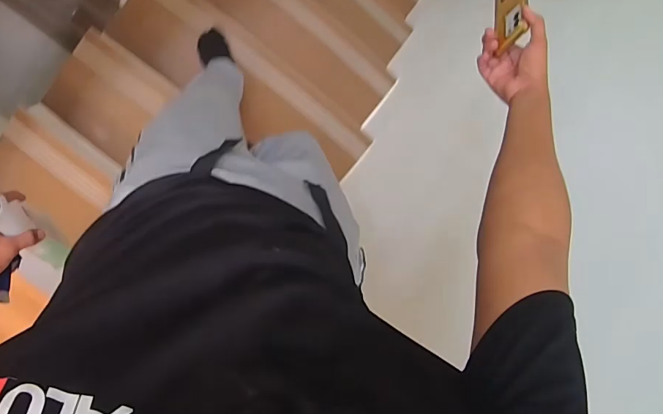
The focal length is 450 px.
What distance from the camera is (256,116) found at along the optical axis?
132.8 cm

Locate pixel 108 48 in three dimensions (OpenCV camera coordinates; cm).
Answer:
(-61.2, -45.1, 110.1)

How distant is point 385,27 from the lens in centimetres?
177.2

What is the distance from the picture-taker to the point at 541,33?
52.9 cm

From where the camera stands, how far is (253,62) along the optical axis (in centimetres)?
133.2

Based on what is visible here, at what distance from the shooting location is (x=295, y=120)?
1.428 metres

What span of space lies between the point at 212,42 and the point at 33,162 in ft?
2.095

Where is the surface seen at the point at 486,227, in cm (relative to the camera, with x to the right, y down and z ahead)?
(14.8, 2.1, 40.7)

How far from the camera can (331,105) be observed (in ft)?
5.018

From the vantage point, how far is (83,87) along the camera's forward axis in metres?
1.040

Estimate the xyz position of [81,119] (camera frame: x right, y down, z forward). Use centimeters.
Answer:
(-64.8, -22.8, 103.4)

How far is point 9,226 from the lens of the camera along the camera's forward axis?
0.469m

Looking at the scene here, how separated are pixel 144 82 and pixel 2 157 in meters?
0.445

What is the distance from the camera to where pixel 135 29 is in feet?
3.827
